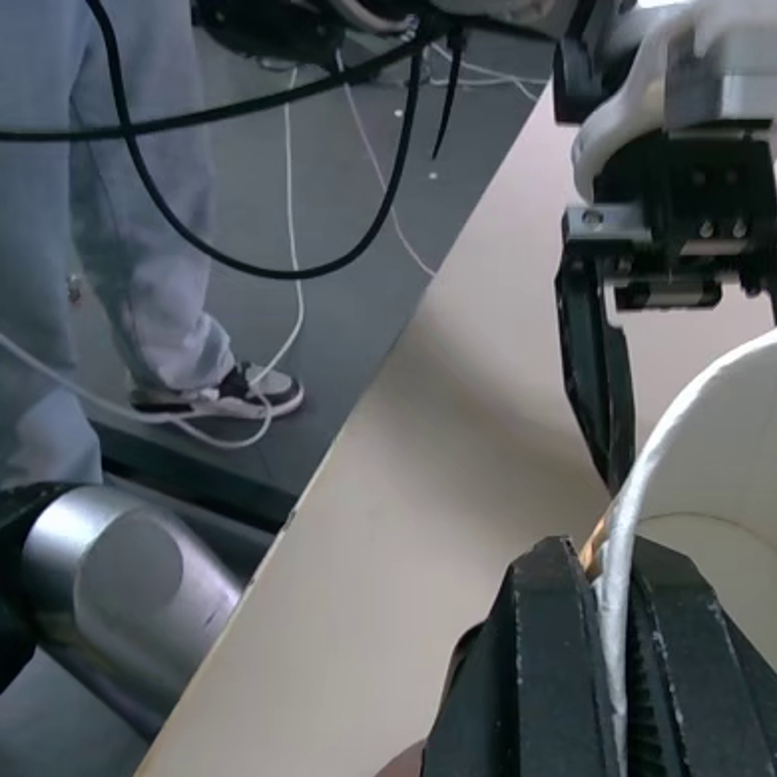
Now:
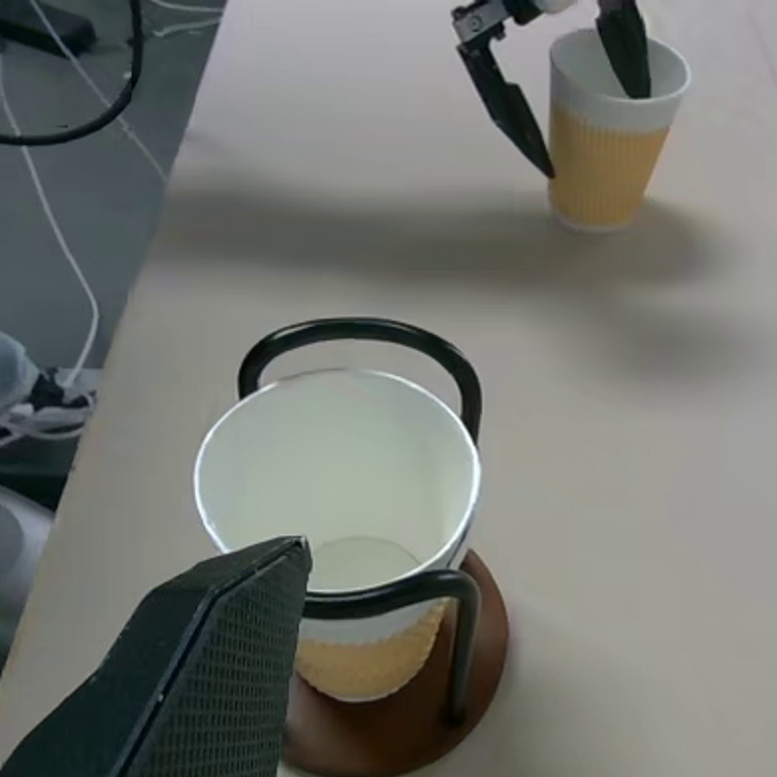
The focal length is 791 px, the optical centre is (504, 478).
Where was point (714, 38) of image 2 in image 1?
out of view
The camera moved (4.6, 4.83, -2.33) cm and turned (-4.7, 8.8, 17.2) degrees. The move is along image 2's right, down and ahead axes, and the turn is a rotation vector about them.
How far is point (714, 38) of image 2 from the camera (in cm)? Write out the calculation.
In image 1: out of view, so can't triangulate
Depth by eye ≈ 61.7 cm
